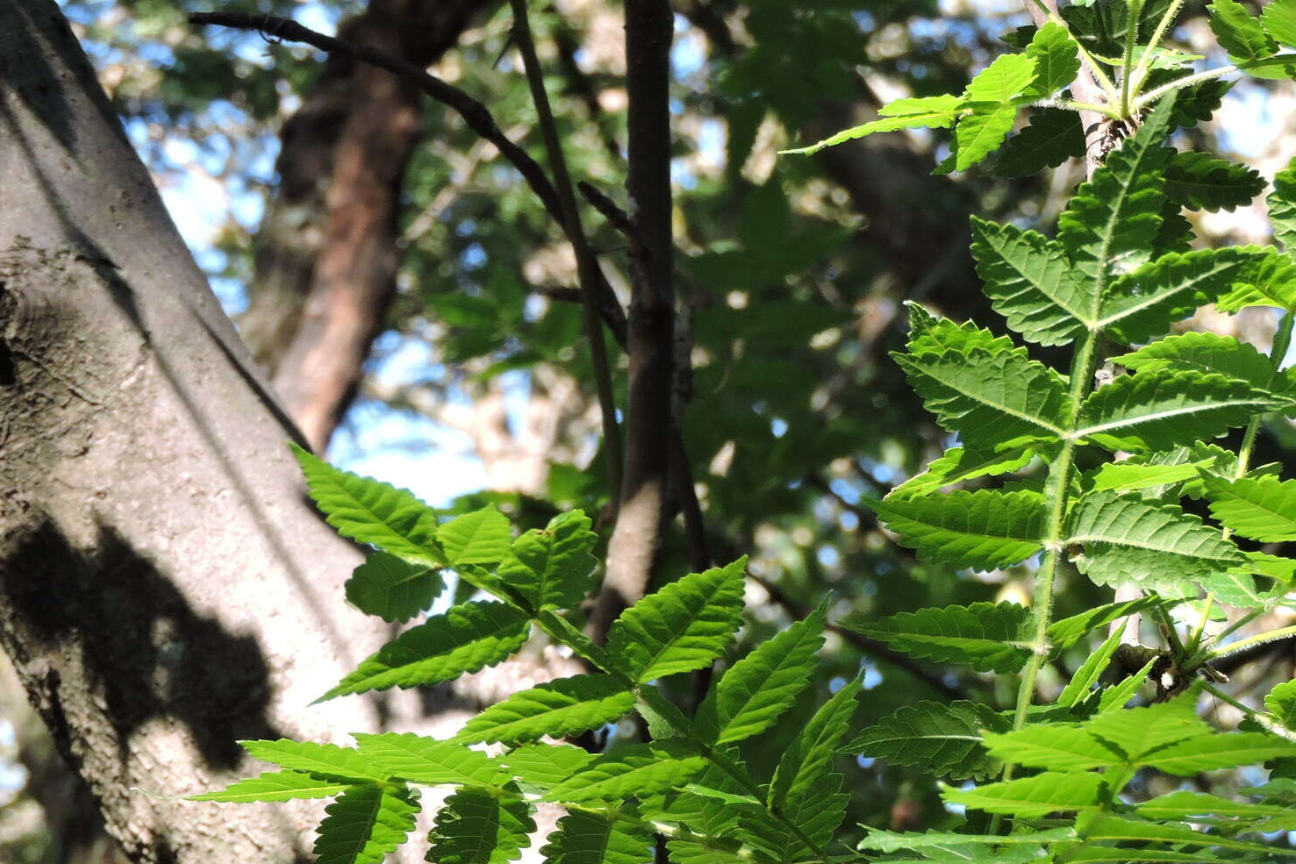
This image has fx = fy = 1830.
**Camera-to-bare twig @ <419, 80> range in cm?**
Roughly 49.2 centimetres from the viewpoint.

